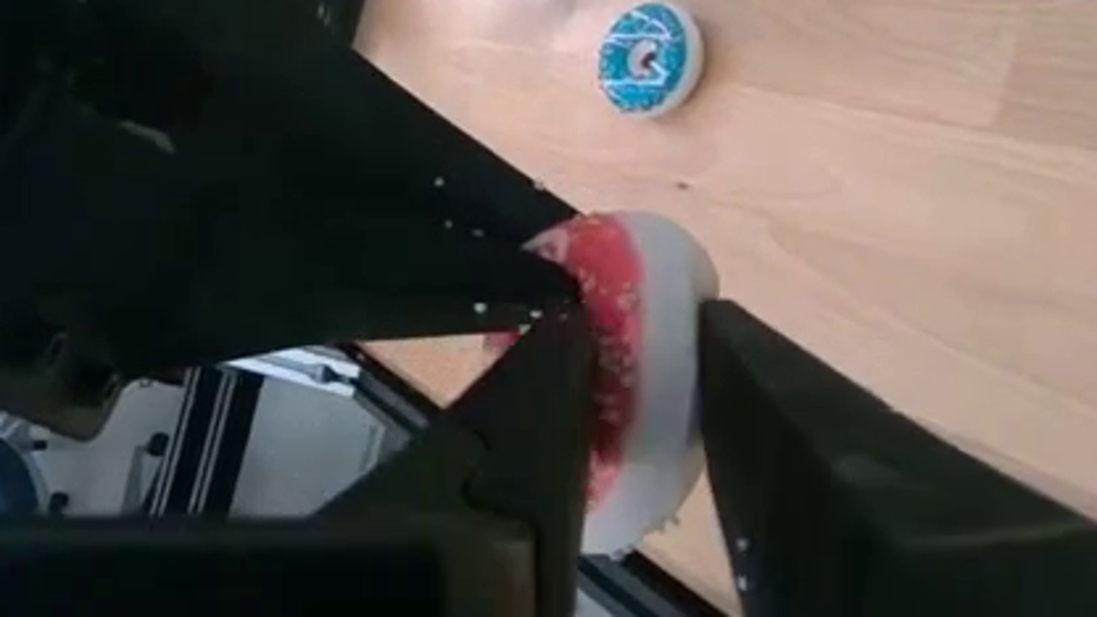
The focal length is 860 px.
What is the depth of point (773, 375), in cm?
7.6
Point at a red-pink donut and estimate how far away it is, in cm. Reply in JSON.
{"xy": [634, 257], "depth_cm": 11.0}
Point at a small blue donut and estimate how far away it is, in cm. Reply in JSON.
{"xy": [650, 46], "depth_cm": 36.1}
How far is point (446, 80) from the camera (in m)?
0.489
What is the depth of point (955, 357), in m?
0.269
